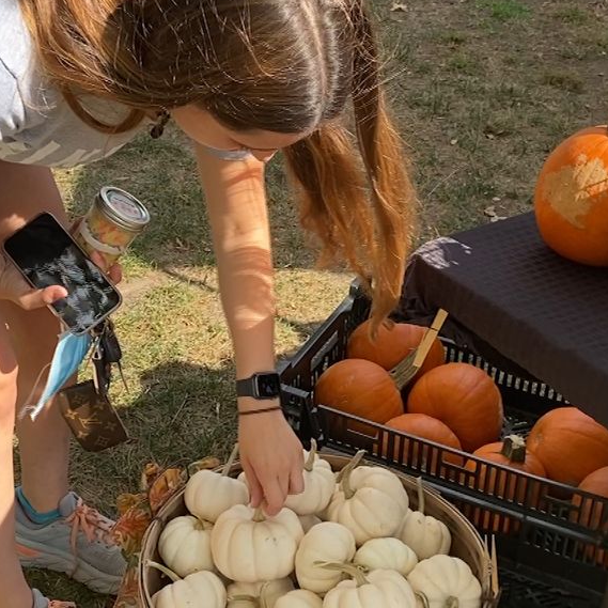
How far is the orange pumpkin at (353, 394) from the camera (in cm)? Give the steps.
Edges: (317, 381), (403, 409)
Real span ≈ 19.3 cm
Apparent span = √((403 − 317)² + (409 − 381)²) = 90 px
Focal length ≈ 1050 px
Depth = focal length × real span ÷ apparent span = 1050 × 19.3 ÷ 90 = 225.2 cm
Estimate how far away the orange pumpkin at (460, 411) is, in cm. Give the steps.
Edges: (417, 379), (501, 435)
Real span ≈ 21.9 cm
Apparent span = √((501 − 417)² + (435 − 379)²) = 101 px
Depth = focal length × real span ÷ apparent span = 1050 × 21.9 ÷ 101 = 227.7 cm
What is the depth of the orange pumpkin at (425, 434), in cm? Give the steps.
Edges: (395, 416), (464, 465)
Real span ≈ 17.1 cm
Apparent span = √((464 − 395)² + (465 − 416)²) = 85 px
Depth = focal length × real span ÷ apparent span = 1050 × 17.1 ÷ 85 = 211.2 cm
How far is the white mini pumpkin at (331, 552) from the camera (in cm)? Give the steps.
Edges: (322, 521), (322, 594)
Real span ≈ 12.0 cm
Apparent span = 594 − 521 = 73 px
Depth = focal length × real span ÷ apparent span = 1050 × 12.0 ÷ 73 = 172.6 cm
